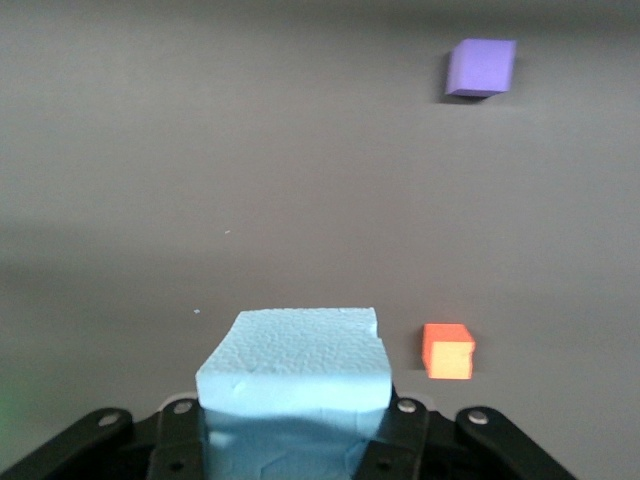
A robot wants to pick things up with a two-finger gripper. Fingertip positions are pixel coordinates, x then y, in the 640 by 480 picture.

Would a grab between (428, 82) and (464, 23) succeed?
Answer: No

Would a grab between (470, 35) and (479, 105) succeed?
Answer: Yes

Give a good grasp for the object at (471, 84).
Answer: [[476, 102], [486, 37]]

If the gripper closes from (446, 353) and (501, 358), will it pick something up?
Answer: No

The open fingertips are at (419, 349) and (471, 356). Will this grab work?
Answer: Yes

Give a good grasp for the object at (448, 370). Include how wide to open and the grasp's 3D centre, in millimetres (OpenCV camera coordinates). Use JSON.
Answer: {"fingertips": [[418, 345], [473, 356]], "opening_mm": 89, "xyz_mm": [194, 173, 609]}

